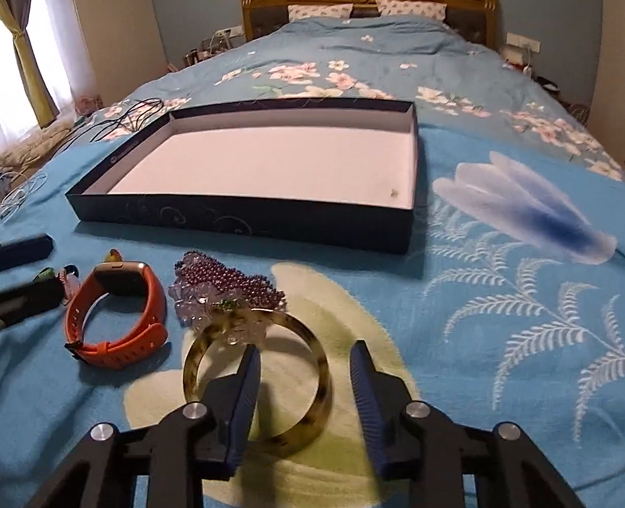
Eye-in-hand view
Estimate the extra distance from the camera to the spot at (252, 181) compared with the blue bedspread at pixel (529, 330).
About 11.7 cm.
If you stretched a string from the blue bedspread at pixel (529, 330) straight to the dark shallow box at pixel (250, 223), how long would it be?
About 16.9 cm.
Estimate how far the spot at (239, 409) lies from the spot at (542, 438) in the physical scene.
12.3 cm
